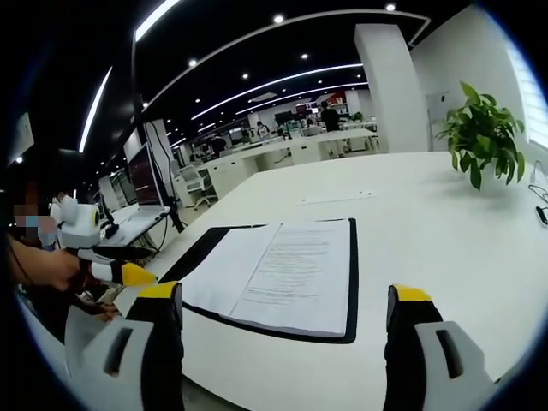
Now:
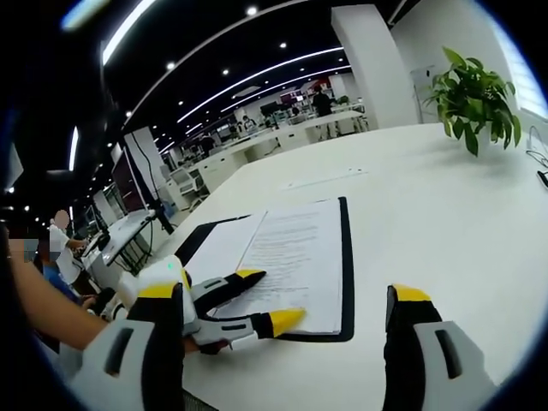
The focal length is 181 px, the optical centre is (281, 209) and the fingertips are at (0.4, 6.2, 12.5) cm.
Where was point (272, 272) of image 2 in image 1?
[286, 279]
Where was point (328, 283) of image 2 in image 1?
[336, 294]
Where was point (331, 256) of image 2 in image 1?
[340, 270]
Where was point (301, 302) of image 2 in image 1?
[312, 307]
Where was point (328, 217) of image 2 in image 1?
[338, 236]
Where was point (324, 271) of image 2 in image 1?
[333, 283]
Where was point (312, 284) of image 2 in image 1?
[322, 293]
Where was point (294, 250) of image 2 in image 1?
[306, 262]
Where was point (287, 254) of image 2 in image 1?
[300, 265]
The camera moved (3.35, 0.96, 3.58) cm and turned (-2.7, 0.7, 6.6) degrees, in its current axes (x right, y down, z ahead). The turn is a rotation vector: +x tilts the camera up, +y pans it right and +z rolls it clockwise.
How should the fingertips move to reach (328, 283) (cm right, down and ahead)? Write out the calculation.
Same point in image 1: (336, 294)
Lens distortion: too large to triangulate
Depth: about 22.1 cm
Right of the camera: about 6.3 cm
Down from the camera: about 9.8 cm
Offset = (right, down, depth) - fingertips = (6.3, 9.8, 22.1) - (0.4, 6.2, 12.5) = (5.9, 3.6, 9.6) cm
Would closing now pinch that exact spot? no
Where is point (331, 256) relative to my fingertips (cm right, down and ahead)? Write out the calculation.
Same point in image 1: (340, 270)
Lens distortion: too large to triangulate
Depth: about 26.2 cm
Right of the camera: about 7.7 cm
Down from the camera: about 7.1 cm
Offset = (right, down, depth) - fingertips = (7.7, 7.1, 26.2) - (0.4, 6.2, 12.5) = (7.3, 0.9, 13.7) cm
Would closing now pinch that exact spot? no
